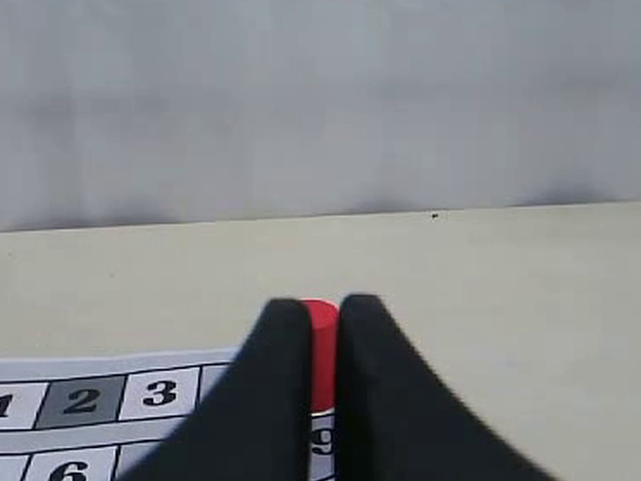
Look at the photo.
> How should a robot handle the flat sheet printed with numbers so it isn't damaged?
Lift it gently by an edge and avoid creasing it or scraping the print.
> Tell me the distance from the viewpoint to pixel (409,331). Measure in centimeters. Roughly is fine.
57 cm
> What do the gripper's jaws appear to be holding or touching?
They appear to be closed around a red, cylinder-like object.
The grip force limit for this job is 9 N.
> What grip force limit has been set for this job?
The grip force limit is 9 N.
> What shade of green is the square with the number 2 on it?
It isn't green; it's grey.
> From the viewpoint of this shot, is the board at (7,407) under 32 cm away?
no
